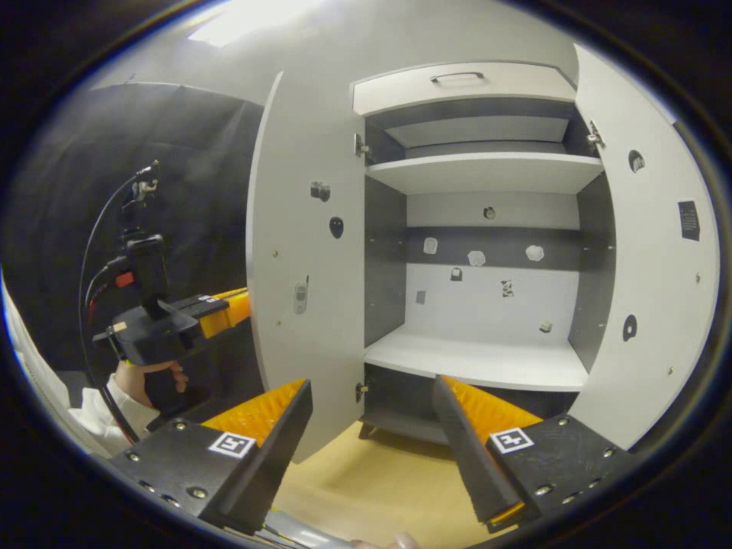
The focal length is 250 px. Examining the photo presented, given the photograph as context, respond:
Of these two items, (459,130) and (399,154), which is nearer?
(459,130)

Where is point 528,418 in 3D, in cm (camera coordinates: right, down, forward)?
(7.5, 7.5, 7.5)

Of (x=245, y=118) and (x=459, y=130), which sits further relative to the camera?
(x=245, y=118)

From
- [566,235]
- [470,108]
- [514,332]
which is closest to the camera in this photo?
[470,108]

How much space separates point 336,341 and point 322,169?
1.129 feet

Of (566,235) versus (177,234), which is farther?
(177,234)

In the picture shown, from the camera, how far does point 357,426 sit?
579 mm

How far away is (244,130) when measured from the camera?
699mm

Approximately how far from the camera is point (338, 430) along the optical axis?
44.2cm

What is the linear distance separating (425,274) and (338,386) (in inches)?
17.76

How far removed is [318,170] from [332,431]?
0.584 meters

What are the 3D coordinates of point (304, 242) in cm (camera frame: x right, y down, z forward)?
(-9.2, -5.4, 35.4)

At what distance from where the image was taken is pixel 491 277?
0.608m

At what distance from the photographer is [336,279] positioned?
1.392 feet

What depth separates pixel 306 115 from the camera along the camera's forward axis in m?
0.321

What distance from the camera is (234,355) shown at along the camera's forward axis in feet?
2.476

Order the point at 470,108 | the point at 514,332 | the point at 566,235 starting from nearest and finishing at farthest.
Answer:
the point at 470,108
the point at 566,235
the point at 514,332

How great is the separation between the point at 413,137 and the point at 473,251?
409 mm

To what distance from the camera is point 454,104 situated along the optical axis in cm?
34.9

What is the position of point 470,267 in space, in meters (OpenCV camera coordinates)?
(0.295, -0.024, 0.641)

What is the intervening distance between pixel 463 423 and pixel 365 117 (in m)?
0.614

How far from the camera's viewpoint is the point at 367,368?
0.536 metres

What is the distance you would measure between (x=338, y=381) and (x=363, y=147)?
1.806 feet
